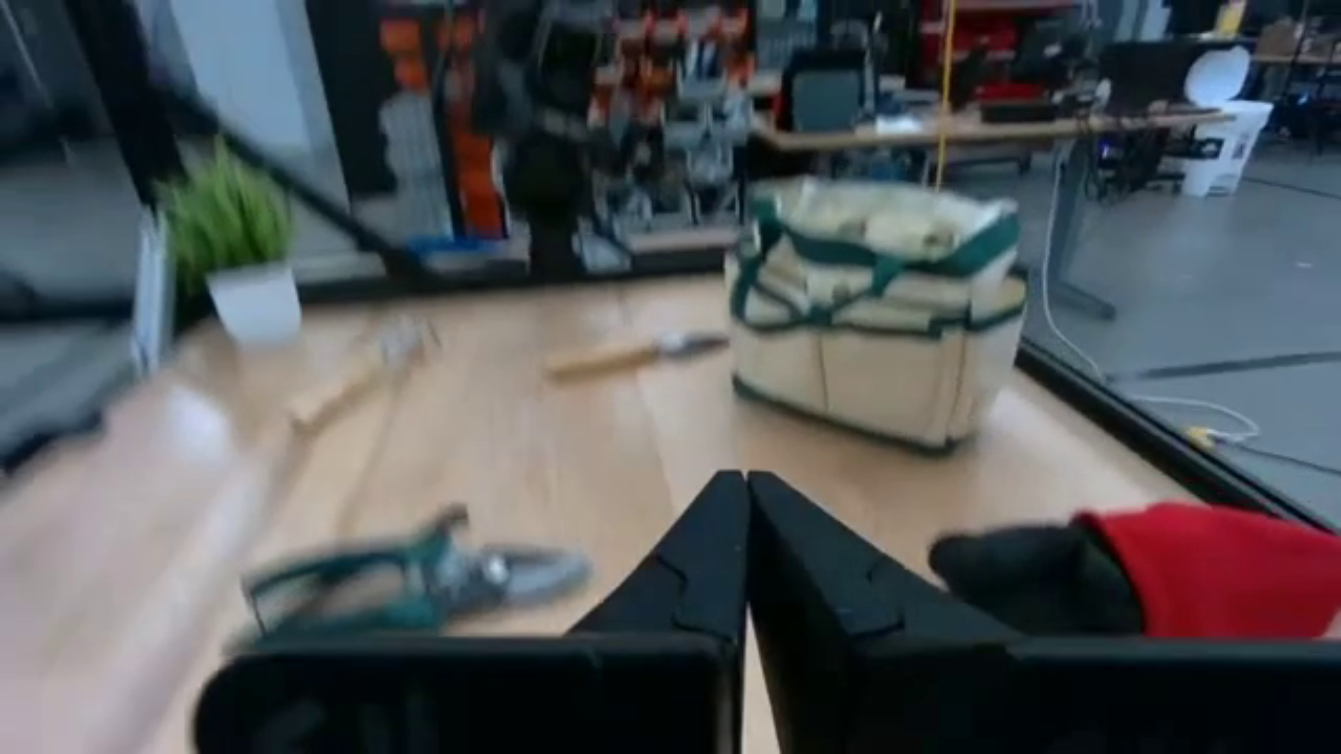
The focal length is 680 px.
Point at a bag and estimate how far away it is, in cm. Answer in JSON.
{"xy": [876, 290], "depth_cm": 37.8}
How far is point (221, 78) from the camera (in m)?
4.117
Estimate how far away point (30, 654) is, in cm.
31.6
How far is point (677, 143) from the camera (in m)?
2.315
